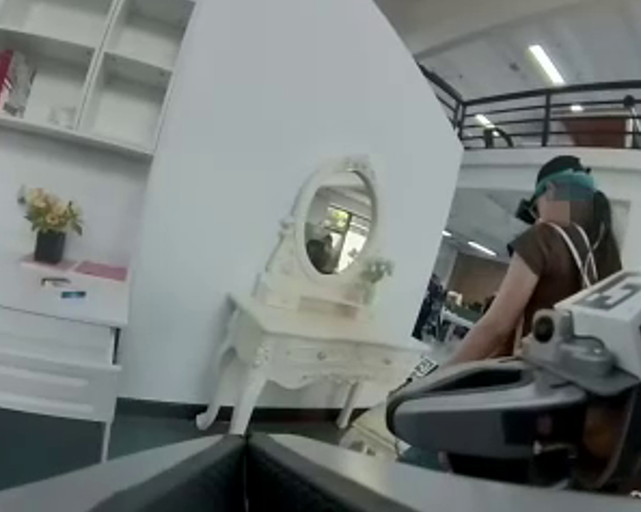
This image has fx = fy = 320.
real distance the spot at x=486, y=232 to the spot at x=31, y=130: 583 centimeters
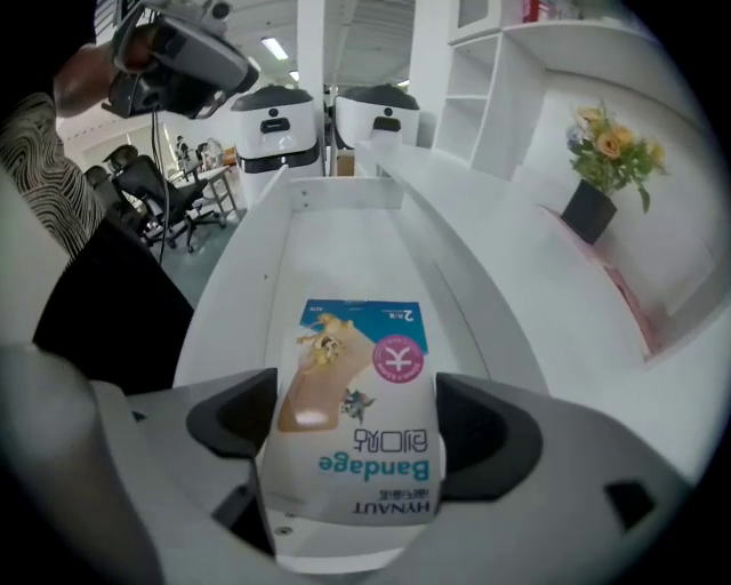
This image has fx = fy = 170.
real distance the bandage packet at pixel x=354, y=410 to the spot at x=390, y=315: 6 centimeters
